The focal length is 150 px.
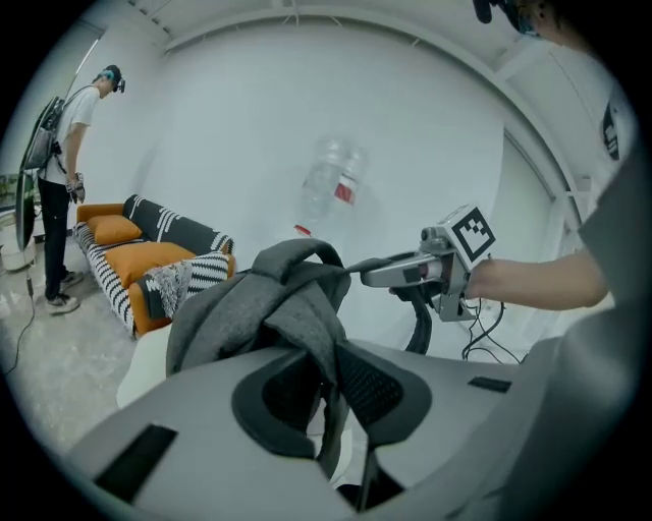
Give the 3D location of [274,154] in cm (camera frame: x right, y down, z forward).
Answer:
(-29.7, -64.7, 81.0)

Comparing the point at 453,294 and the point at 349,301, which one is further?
the point at 349,301

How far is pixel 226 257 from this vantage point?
89.1cm

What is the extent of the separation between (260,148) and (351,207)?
0.720 metres

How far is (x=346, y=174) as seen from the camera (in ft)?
1.847

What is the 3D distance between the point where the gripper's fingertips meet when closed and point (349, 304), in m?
0.908

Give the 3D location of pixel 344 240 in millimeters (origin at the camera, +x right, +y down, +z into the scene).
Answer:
(128, -108, 884)

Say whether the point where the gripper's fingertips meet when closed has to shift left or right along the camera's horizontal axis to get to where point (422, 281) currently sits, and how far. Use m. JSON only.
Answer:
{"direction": "right", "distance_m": 0.124}

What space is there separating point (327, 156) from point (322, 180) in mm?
108

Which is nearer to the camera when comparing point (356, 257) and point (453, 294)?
point (453, 294)

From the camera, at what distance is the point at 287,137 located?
2.559ft

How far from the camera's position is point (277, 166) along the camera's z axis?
0.827 m

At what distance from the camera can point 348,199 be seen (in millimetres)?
612

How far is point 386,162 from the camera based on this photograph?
76.6cm

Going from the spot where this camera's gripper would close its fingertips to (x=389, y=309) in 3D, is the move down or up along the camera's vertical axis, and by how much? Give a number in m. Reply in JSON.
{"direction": "down", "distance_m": 0.290}

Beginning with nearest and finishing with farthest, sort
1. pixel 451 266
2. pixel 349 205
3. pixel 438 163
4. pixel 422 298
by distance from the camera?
1. pixel 451 266
2. pixel 422 298
3. pixel 349 205
4. pixel 438 163

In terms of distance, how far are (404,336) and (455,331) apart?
36.1 cm

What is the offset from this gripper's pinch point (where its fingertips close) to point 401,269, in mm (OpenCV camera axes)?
(95, -40, 76)

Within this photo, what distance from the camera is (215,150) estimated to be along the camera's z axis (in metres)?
0.820

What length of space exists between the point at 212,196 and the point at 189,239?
1.129ft

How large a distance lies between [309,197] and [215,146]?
0.934 metres

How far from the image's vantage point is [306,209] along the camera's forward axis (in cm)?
61.6

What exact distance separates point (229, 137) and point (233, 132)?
4.5 cm

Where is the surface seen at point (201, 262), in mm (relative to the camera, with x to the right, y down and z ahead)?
(-638, 16, 680)

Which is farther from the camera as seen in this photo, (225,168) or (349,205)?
(225,168)

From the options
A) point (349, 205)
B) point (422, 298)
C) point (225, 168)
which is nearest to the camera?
point (422, 298)

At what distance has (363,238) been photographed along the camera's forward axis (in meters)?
0.874
